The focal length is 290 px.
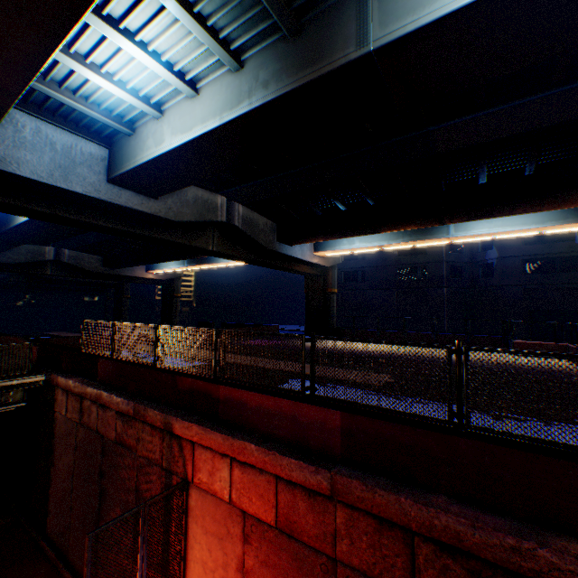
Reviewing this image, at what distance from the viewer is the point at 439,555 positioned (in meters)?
3.93

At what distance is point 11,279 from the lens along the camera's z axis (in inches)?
1596

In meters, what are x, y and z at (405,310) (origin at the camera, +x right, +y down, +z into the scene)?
(14.23, 2.60, 35.44)

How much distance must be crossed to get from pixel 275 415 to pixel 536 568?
4052 mm

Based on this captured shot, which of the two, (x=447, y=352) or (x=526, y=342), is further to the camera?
(x=526, y=342)

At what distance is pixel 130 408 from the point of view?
8.12 metres

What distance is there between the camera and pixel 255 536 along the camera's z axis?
5.68m

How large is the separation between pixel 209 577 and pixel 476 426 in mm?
6593

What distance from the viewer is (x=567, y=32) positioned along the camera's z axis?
5.15 meters

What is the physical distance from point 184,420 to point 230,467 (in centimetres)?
155

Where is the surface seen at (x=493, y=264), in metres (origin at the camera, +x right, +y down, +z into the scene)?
(22.10, -2.68, 31.22)

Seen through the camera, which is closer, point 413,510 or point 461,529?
point 461,529

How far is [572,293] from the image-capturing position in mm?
27656

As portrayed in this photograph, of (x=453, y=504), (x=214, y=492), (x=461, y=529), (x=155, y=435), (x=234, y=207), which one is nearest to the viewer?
(x=461, y=529)

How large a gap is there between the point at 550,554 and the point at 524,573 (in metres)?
0.52

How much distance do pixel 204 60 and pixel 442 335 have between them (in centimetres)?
2388

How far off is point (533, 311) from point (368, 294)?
17388 millimetres

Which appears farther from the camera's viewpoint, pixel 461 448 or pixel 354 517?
pixel 354 517

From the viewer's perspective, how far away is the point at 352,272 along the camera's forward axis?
4038cm

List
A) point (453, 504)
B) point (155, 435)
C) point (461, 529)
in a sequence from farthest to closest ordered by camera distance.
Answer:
point (155, 435), point (453, 504), point (461, 529)

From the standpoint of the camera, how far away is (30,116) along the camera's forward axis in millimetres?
9461

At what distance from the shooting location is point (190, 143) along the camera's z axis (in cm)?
874

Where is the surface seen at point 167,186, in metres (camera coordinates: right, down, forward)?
(-4.99, -4.21, 11.88)
